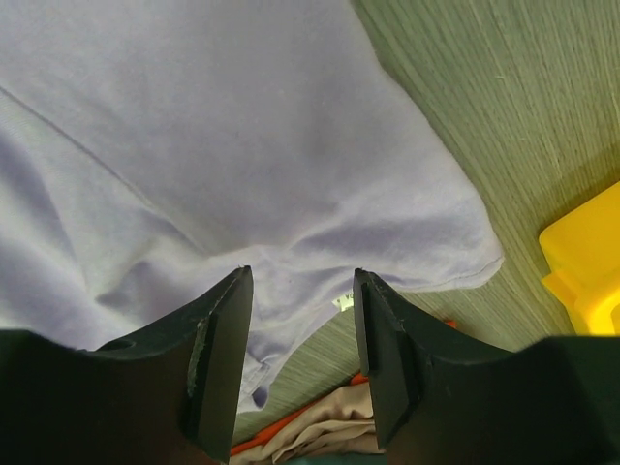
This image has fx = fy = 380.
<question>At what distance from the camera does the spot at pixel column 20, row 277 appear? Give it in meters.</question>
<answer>0.165 m</answer>
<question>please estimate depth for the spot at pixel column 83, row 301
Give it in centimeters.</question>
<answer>17.6 cm</answer>
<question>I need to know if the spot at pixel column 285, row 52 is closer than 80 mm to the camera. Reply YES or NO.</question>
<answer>NO</answer>
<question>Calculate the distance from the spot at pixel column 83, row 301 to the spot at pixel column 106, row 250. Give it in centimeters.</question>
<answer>3.3 cm</answer>
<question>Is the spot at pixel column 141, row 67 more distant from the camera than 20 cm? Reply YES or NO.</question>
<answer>NO</answer>
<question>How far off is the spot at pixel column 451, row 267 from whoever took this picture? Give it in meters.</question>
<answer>0.187 m</answer>
